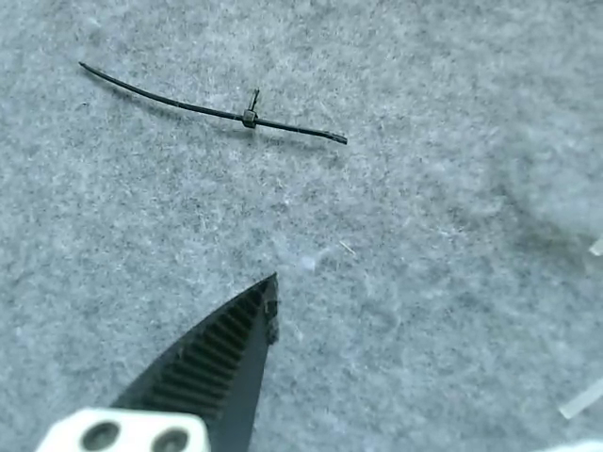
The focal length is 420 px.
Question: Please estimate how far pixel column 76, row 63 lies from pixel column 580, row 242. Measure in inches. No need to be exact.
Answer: 8

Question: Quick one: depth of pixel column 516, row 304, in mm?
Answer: 126

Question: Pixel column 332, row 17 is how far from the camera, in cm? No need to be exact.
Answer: 15

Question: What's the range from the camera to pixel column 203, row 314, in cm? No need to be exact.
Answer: 14

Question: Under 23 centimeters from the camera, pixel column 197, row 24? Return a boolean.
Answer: true

